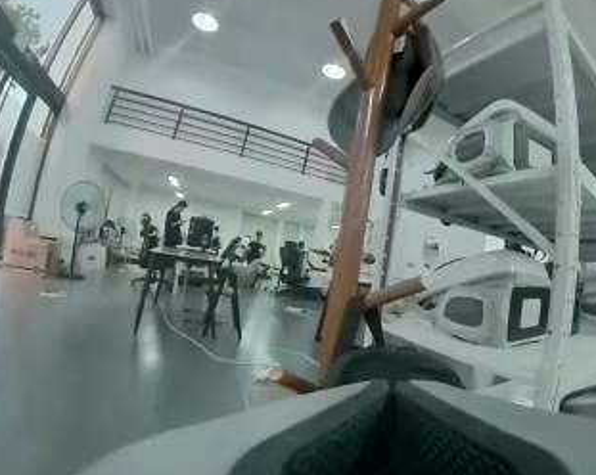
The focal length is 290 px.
Let me know the depth of the rack at (355, 200). Measure in inches.
13.2 inches
What's the as-the-crow-flies distance from the point at (470, 422) to the backpack at (386, 366), in inches?
10.2 inches
If I'm looking through this camera, how far away is the backpack at (386, 366), in inches?
11.5 inches
How much extra distance from the camera does the point at (156, 353) have compared with the point at (351, 361), in inches?
76.3 inches
checking depth order, the point at (345, 318) or the point at (510, 372) nearer the camera?
the point at (345, 318)
The point at (229, 108) and the point at (470, 422): which is further from the camera?
the point at (229, 108)
What's the distance to the point at (165, 83) from the camera position, in inches?
216.5 inches
Estimate the true distance between the point at (229, 108) and the point at (156, 353). Measure in inches.
199.8 inches
